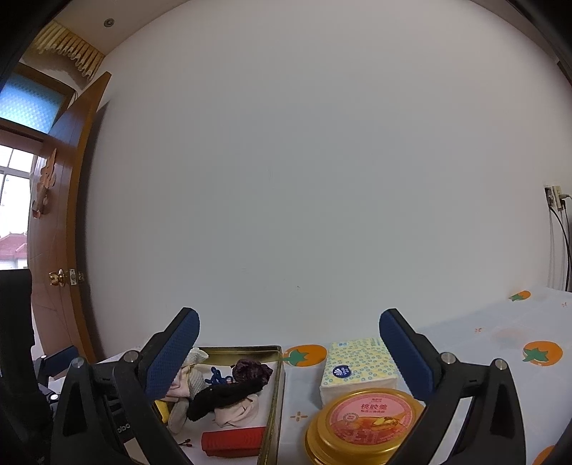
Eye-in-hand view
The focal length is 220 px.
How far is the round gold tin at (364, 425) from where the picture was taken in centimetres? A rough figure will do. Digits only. 13
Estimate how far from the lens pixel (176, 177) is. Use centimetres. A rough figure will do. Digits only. 50
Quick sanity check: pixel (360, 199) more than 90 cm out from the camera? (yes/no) No.
